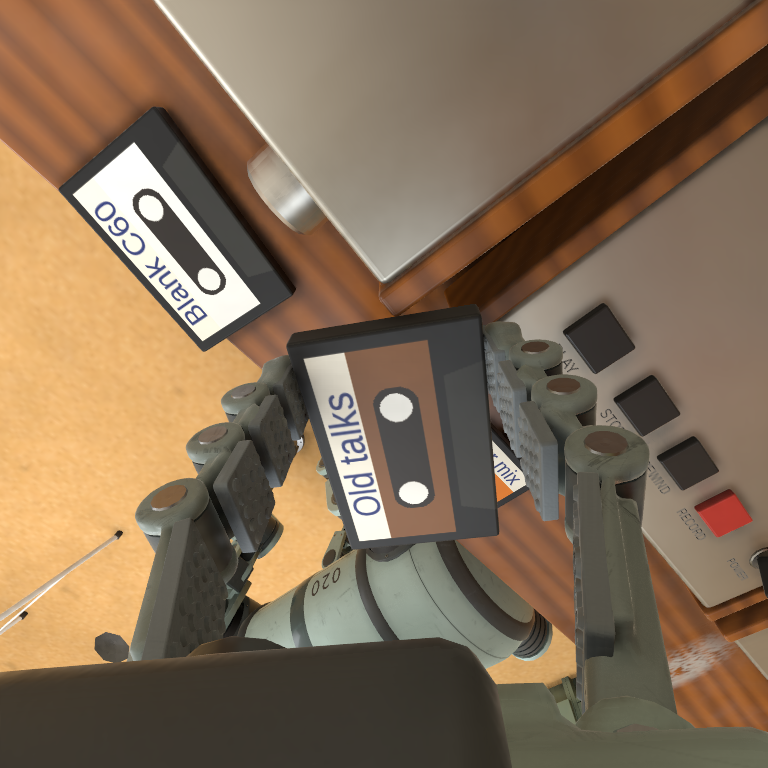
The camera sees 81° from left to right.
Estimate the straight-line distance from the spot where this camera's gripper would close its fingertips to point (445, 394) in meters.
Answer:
0.019

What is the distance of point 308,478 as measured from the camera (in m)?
1.291

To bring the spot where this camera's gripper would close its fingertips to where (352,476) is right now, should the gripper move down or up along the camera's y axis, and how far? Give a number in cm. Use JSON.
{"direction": "down", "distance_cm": 3.4}

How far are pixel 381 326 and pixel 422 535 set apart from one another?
95 millimetres

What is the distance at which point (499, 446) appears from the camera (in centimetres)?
28.2

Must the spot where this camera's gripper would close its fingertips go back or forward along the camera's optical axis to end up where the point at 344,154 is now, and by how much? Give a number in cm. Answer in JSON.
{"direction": "back", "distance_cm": 2.4}

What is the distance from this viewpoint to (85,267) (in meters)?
1.002

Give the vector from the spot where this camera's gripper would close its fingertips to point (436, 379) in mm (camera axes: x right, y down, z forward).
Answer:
(15, -3, 1)

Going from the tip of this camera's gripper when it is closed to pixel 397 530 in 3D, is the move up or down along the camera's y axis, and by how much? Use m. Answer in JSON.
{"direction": "down", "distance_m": 0.059}

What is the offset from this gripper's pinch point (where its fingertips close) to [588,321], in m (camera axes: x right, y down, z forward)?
(0.082, -0.028, 0.037)

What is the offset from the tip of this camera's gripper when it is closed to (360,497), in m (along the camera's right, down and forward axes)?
(-0.012, 0.043, 0.029)

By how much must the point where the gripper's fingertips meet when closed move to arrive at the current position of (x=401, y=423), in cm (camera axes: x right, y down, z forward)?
(0.4, 1.2, 1.1)

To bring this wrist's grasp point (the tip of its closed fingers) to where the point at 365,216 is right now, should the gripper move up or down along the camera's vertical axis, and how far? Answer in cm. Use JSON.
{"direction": "up", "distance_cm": 5.2}

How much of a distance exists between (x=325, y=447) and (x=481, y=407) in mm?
59

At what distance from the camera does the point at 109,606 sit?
5.165 feet

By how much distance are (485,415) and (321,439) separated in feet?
0.196

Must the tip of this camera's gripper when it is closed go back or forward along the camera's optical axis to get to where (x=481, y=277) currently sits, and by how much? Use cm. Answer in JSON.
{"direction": "forward", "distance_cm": 6.0}

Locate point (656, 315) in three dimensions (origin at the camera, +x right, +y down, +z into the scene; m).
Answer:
(0.115, -0.029, 0.190)

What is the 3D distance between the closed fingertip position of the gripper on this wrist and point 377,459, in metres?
0.033

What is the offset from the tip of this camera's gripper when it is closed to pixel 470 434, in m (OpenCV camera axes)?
(0.029, 0.016, 0.012)
